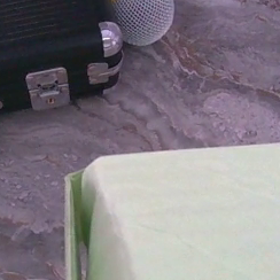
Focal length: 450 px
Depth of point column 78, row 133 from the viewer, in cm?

approx. 32.5 cm

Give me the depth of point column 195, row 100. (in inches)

approx. 13.6 in

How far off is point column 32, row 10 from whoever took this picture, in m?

approx. 0.293 m

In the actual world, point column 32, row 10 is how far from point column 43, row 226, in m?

approx. 0.140 m

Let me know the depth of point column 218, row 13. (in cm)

approx. 39.0 cm

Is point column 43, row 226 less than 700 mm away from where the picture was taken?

yes

